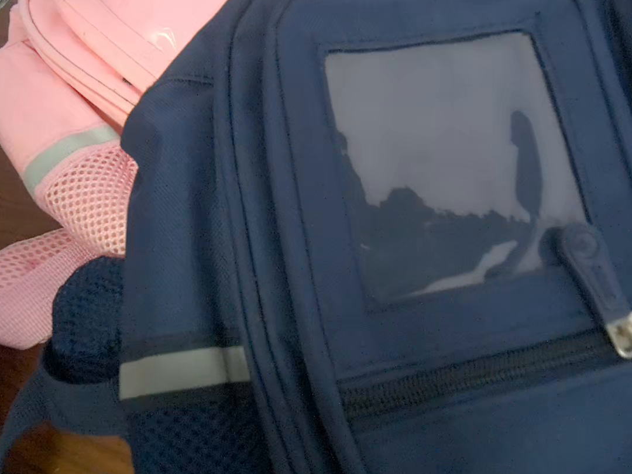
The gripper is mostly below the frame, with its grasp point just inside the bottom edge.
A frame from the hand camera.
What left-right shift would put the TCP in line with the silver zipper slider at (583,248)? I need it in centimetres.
right by 8.6

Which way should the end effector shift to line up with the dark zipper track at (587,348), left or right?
right

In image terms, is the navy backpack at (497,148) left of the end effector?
No

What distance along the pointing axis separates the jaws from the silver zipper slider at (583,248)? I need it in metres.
0.044

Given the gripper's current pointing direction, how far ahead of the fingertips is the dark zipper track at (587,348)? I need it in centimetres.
2.7

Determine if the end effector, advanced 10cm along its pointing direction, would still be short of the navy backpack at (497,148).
No

